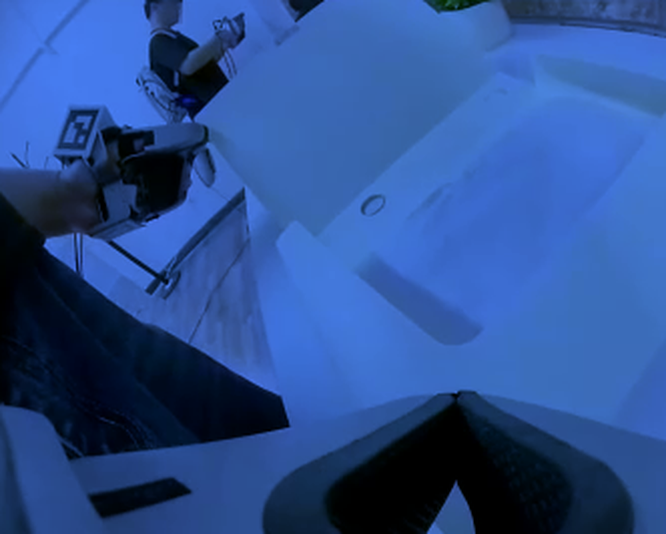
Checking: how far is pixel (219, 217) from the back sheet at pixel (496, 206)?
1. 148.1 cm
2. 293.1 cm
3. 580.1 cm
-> 2
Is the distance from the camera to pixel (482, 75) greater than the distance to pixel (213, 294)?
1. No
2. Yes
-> 1
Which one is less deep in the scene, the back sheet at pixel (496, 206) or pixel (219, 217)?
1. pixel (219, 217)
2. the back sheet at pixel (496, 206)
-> 2
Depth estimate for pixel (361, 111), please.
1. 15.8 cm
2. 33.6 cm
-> 2
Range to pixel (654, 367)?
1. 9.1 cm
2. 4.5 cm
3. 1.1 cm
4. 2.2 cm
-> 1
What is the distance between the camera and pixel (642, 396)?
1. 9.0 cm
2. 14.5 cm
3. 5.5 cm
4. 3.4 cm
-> 1
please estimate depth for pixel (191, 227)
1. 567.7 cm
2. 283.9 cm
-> 2
